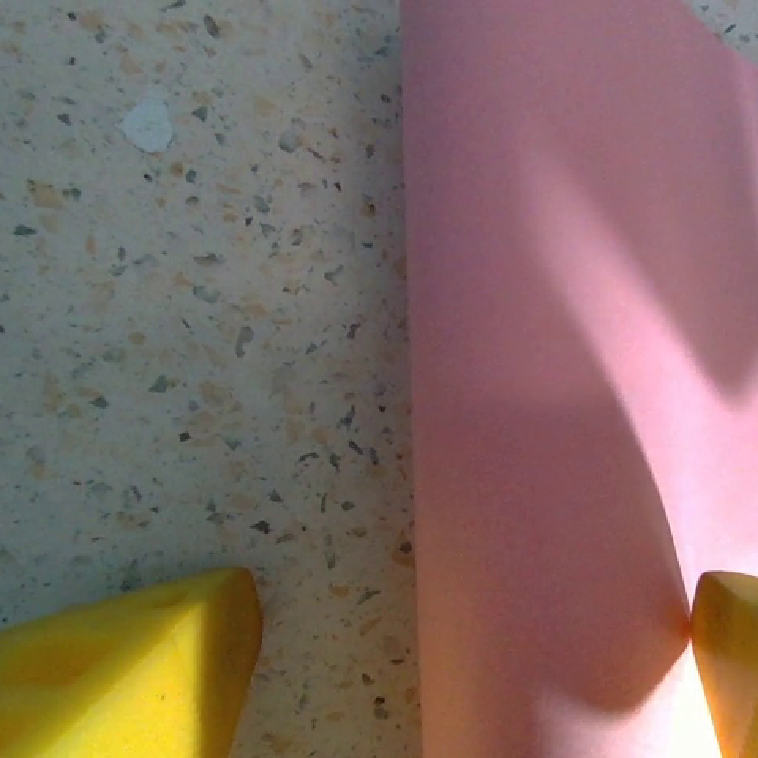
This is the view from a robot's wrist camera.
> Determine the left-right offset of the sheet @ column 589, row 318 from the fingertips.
The side-to-side move that centers the gripper on the sheet is 1.8 cm to the right.
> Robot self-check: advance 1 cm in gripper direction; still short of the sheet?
Yes
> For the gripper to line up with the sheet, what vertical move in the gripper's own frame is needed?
In the gripper's frame, the sheet sits relative to its pointing line, up or down, at 3.7 cm up.
